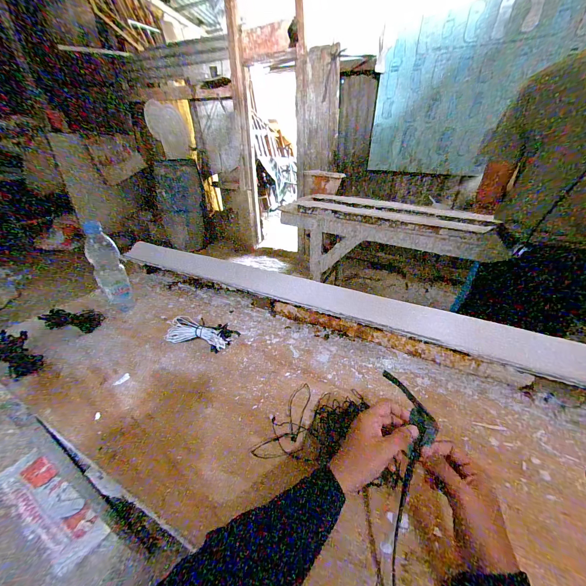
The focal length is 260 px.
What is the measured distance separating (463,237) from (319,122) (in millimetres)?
1526

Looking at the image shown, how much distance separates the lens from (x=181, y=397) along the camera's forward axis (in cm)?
48.7

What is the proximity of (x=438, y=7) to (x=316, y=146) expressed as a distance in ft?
3.47

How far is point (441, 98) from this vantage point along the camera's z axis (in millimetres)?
1818

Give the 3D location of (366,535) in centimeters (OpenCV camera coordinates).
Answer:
(8.9, 29.3, 32.0)

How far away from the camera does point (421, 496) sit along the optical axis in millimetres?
333

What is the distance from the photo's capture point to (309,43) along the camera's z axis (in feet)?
6.49

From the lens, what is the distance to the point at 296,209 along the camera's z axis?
61.99 inches

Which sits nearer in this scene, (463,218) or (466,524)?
(466,524)

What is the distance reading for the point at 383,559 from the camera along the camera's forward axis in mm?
307

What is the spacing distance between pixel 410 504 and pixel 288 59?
2.95 meters

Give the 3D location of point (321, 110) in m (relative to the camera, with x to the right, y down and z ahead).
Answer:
(0.219, -1.404, 2.031)

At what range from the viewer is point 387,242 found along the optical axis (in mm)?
1418

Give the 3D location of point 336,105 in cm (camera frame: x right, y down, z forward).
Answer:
(30.1, -129.9, 183.1)

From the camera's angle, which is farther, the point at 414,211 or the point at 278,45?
the point at 278,45

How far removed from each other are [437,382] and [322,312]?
10.91 inches

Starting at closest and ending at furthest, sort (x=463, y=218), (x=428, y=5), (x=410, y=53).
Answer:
1. (x=463, y=218)
2. (x=428, y=5)
3. (x=410, y=53)

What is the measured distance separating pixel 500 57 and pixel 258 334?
85.98 inches

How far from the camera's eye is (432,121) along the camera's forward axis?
1899 millimetres

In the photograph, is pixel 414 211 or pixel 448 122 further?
pixel 448 122

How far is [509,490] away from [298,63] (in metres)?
2.71

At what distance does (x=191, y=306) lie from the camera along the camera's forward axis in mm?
740

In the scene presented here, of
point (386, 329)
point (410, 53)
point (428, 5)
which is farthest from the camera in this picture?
point (410, 53)
